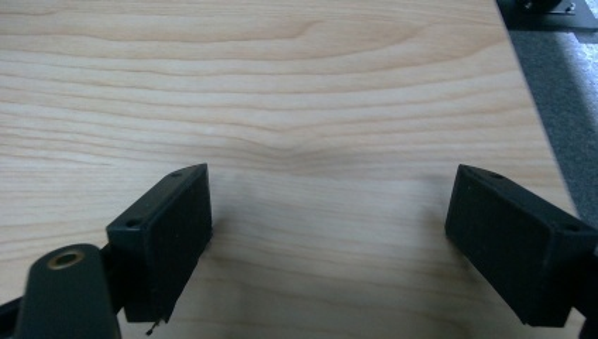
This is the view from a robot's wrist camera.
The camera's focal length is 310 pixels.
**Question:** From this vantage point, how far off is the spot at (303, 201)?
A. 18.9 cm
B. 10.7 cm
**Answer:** B

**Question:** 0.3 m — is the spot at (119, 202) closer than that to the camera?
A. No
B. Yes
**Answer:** B

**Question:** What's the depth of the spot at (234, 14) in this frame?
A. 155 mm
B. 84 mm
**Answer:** A

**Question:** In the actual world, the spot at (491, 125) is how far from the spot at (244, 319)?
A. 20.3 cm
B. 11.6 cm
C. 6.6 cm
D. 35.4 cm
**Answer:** B

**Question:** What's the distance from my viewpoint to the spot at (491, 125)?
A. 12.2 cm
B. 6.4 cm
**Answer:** A

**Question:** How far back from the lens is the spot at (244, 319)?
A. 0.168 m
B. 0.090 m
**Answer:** B

